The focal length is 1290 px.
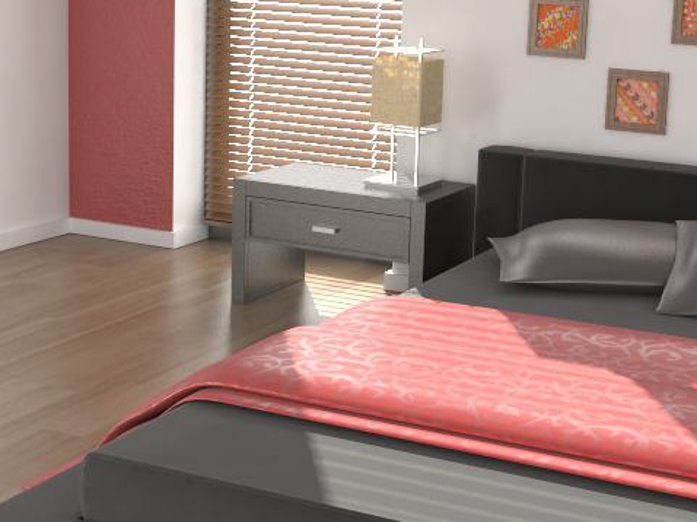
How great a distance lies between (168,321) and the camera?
13.8 feet

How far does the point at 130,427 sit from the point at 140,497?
1.64 feet

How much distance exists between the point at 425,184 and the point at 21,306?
1.35 m

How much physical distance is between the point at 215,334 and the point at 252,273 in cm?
41

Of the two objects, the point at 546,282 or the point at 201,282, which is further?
the point at 201,282

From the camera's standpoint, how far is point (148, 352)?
3887 millimetres

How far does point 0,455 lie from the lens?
313 centimetres

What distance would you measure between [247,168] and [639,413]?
9.74 ft

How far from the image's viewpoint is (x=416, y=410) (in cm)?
243

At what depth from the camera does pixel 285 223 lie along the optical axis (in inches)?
168

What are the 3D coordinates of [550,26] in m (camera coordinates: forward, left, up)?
(4.15, -0.66, 0.76)

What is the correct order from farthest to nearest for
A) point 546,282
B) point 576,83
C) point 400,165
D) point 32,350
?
point 400,165
point 576,83
point 32,350
point 546,282

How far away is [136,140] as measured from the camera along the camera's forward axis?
5.15 metres

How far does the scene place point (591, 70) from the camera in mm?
4111

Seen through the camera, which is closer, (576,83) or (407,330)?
(407,330)

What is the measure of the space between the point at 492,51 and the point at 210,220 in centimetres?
152

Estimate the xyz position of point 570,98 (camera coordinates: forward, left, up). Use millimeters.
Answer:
(4166, -726, 531)

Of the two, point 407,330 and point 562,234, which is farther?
point 562,234

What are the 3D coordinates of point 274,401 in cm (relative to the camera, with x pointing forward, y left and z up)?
(253, 14, -27)

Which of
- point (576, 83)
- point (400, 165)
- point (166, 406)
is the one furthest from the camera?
point (400, 165)

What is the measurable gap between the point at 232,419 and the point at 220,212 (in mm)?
2827

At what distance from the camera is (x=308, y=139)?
16.4 feet

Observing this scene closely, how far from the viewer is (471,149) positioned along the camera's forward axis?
4.37m
